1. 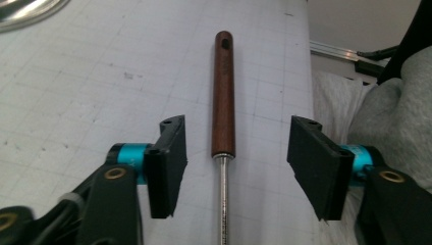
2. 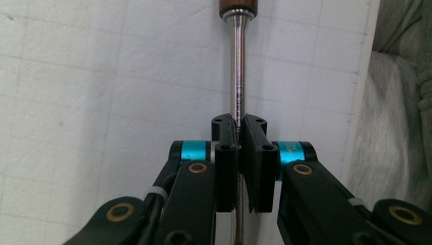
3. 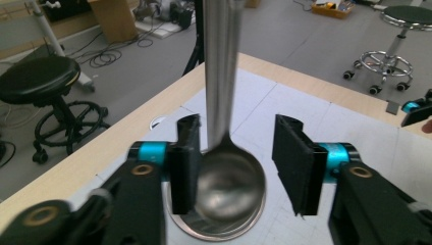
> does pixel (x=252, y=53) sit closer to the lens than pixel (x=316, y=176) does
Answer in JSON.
{"value": false}
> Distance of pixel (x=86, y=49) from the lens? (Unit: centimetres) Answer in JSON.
{"value_cm": 194.8}
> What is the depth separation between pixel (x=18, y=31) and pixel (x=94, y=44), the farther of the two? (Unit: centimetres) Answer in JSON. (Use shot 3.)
{"value_cm": 64.6}
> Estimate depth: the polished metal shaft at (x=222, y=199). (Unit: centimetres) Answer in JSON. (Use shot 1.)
{"value_cm": 14.2}
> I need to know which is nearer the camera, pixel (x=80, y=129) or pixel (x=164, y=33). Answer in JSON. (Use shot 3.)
{"value": "pixel (x=80, y=129)"}
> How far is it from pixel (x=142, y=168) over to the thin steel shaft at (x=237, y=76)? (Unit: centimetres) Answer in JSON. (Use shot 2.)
{"value_cm": 6.4}
